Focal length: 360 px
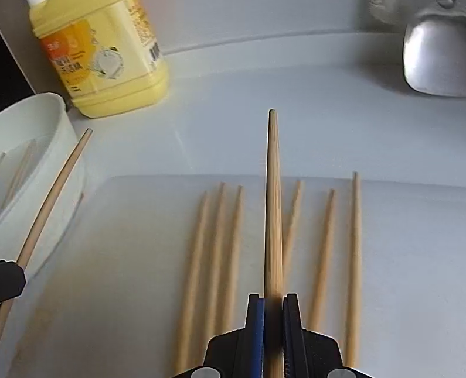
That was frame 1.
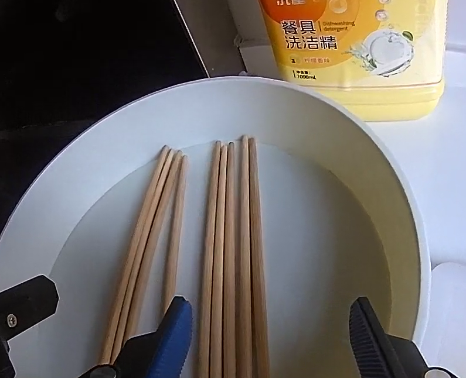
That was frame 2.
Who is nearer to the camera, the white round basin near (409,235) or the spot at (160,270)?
the white round basin near (409,235)
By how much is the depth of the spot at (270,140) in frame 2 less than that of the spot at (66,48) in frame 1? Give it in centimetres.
10.7 cm
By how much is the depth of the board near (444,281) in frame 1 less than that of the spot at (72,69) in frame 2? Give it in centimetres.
18.2 cm
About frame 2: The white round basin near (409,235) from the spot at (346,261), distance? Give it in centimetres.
5.8 cm
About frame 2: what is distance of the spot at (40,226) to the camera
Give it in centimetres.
27.0 cm
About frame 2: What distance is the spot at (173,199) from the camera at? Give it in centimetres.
27.5 cm
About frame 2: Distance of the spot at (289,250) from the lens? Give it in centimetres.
22.0 cm
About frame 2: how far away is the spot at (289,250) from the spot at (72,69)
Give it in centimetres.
31.1 cm
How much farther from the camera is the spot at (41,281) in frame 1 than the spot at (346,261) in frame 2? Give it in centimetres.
8.0 cm
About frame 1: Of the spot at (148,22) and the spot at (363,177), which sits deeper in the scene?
the spot at (148,22)
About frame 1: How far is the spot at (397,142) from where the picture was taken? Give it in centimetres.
28.4 cm
